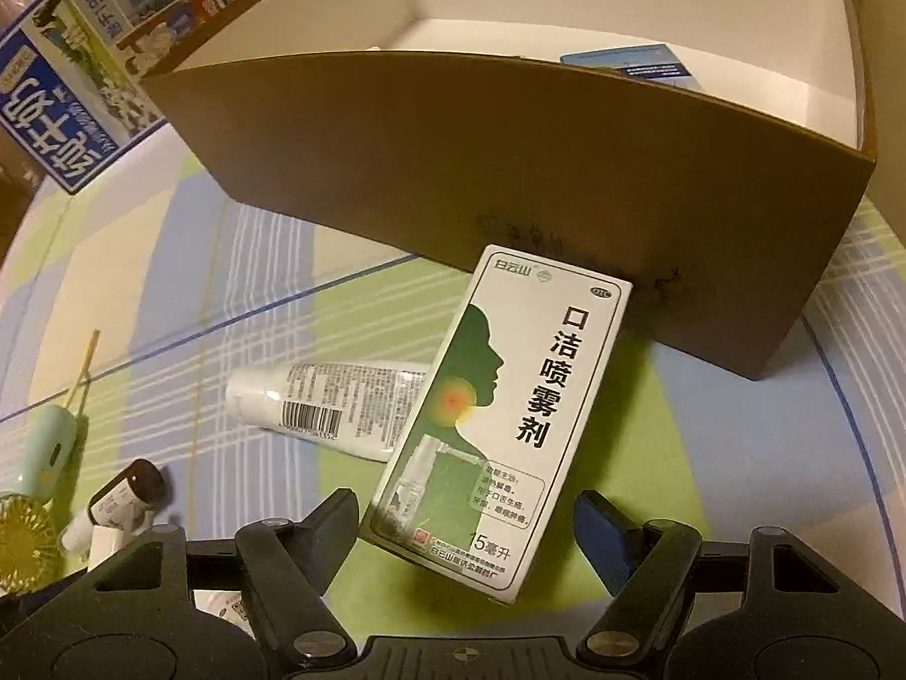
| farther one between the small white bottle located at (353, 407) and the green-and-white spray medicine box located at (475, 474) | The small white bottle. |
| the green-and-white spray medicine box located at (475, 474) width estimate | 5.3 centimetres. |
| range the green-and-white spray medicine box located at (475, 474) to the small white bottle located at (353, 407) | 7.0 centimetres. |
